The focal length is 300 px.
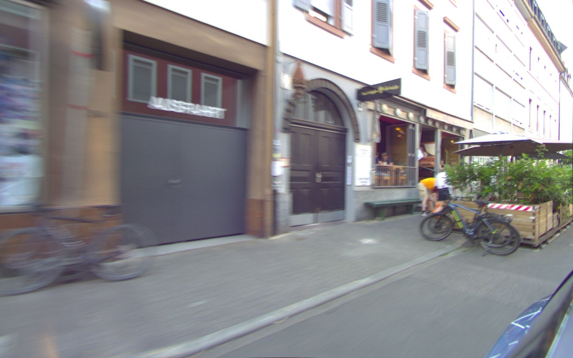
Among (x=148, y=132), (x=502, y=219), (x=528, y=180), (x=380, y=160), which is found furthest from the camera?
(x=380, y=160)

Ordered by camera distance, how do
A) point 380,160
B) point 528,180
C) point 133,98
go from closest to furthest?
point 528,180, point 133,98, point 380,160

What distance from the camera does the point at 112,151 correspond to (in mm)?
4831

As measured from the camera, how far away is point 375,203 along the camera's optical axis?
819cm

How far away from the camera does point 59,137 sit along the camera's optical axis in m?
4.05

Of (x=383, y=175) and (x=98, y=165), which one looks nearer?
(x=98, y=165)

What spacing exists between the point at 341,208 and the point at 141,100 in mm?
6742

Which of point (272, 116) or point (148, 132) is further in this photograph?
point (272, 116)

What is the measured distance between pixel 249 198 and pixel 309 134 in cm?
234

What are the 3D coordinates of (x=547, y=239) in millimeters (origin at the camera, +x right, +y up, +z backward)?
(6114, -1408, -6835)

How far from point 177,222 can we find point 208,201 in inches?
27.4

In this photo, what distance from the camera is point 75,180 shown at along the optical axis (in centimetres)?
419

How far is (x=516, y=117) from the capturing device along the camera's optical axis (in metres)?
19.7

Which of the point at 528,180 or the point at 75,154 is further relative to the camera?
the point at 528,180

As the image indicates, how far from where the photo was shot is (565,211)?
27.6 feet

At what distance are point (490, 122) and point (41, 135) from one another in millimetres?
18689

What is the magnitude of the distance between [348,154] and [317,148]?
1.27 metres

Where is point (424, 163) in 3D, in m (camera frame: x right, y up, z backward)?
(6.22, 0.52, -12.95)

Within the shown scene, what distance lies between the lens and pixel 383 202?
845 cm

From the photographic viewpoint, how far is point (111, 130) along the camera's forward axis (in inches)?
176

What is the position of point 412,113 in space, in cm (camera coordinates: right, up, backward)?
(448, 206, -1021)

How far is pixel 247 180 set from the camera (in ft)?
21.3

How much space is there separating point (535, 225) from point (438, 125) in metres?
6.31
